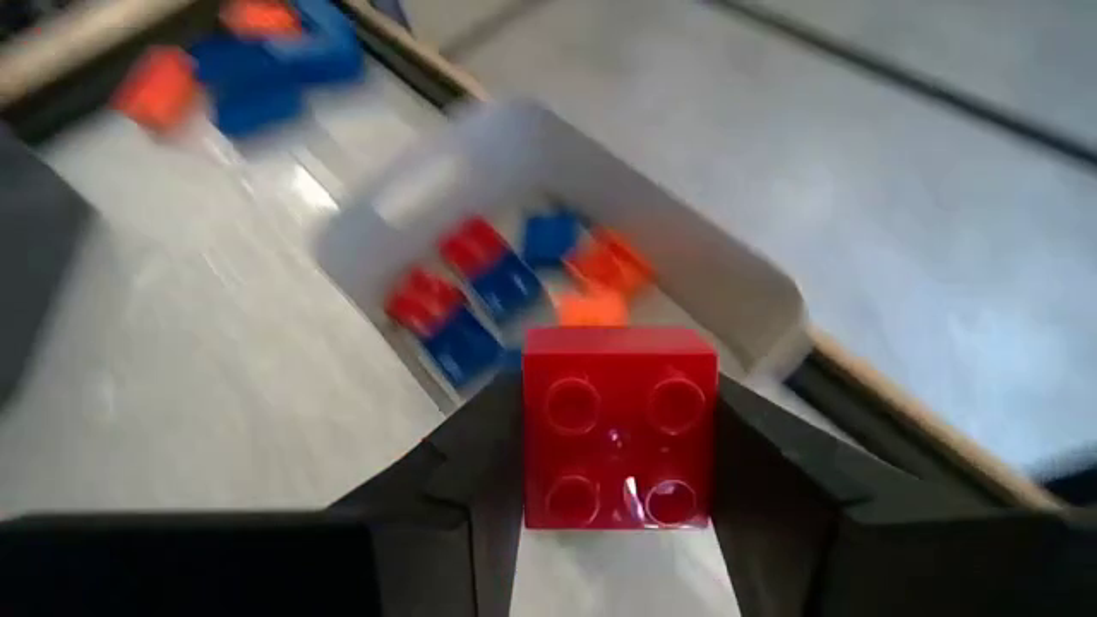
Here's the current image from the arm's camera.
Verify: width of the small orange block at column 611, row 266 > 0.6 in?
yes
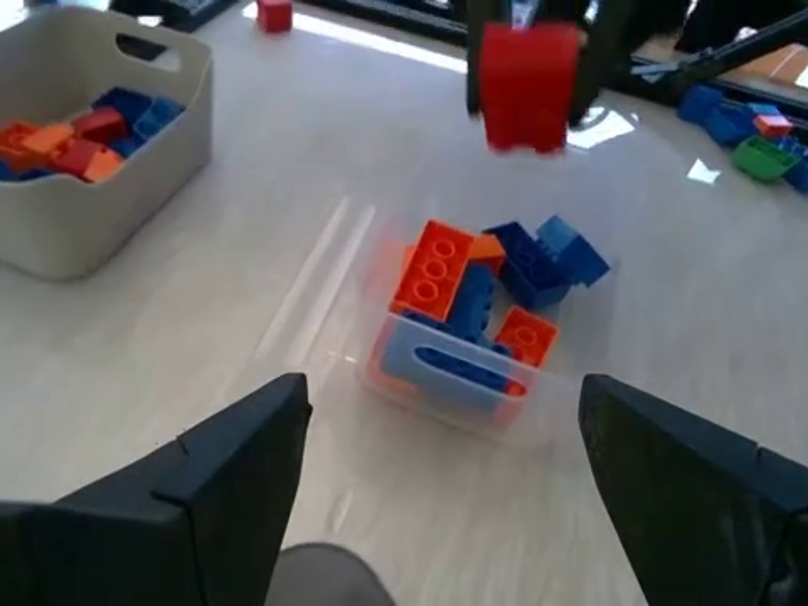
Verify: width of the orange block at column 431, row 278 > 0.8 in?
yes
